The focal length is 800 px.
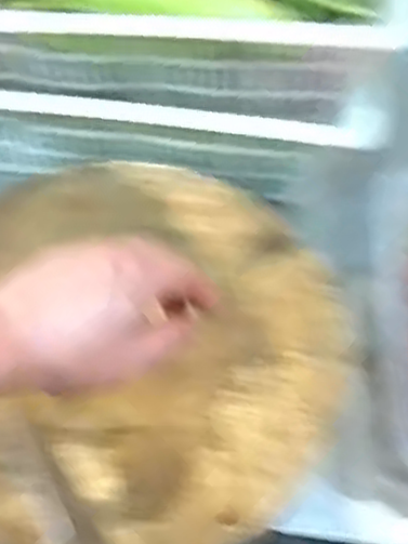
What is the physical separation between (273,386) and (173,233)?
0.19m

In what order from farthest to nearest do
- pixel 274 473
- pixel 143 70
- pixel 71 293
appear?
pixel 143 70, pixel 274 473, pixel 71 293

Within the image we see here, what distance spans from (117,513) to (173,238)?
28.6 cm

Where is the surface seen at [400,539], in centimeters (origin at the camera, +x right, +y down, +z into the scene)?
(18.8, 25.5, 76.6)

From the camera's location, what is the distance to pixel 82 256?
17.08 inches

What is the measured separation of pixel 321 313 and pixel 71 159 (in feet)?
1.03

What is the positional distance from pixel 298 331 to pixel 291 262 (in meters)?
0.07

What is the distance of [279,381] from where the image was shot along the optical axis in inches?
28.72

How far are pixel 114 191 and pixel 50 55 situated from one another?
0.14m

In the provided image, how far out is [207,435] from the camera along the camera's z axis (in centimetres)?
70.3

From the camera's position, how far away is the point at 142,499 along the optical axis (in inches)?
25.96

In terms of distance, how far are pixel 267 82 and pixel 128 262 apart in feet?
1.27

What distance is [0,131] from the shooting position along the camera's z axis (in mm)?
853

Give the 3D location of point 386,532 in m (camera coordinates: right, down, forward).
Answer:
(0.174, 0.249, 0.764)

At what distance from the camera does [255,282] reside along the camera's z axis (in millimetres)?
784

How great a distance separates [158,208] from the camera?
2.672 ft

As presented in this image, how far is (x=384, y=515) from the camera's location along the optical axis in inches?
29.81

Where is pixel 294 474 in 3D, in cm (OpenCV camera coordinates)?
(7.7, 17.3, 68.3)

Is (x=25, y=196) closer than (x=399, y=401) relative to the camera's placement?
No

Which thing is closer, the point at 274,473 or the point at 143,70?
the point at 274,473

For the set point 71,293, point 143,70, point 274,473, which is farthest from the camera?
point 143,70

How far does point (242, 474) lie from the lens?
681 mm

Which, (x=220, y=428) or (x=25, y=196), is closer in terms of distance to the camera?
(x=220, y=428)
